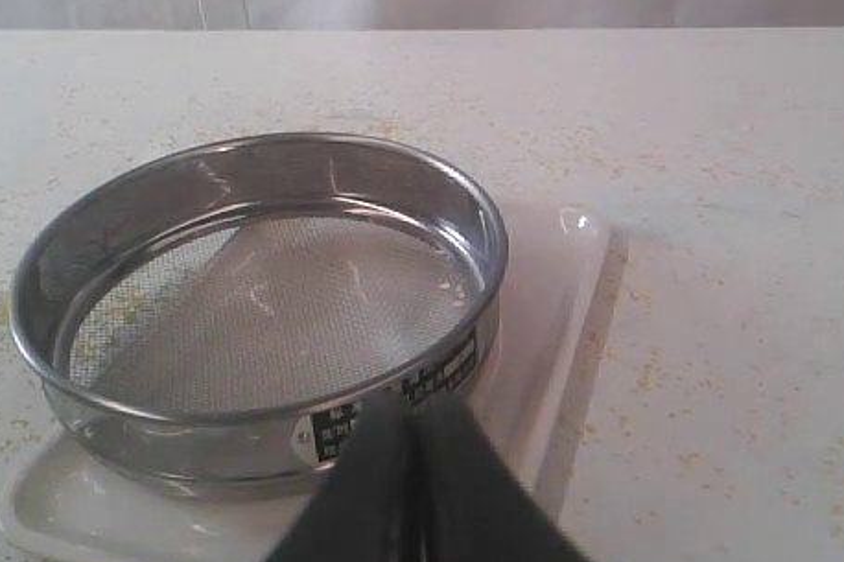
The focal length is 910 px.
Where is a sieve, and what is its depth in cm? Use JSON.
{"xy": [212, 310], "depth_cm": 44.4}
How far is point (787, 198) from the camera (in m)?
0.474
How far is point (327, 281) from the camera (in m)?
0.455
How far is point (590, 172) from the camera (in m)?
0.521
